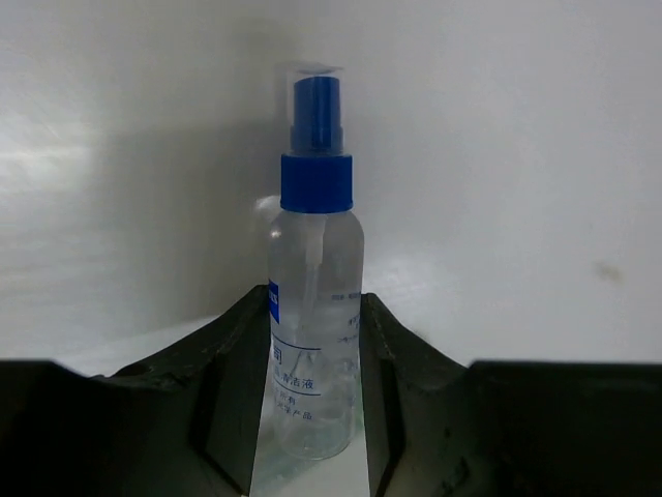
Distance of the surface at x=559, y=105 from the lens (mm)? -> 188 millimetres, roughly.
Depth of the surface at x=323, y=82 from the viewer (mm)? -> Roughly 111 millimetres from the viewpoint.
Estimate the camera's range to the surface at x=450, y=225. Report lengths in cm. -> Depth: 18.4 centimetres.
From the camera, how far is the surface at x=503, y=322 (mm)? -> I'd say 229 millimetres.
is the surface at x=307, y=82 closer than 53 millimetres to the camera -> no
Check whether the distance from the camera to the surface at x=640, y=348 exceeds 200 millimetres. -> yes
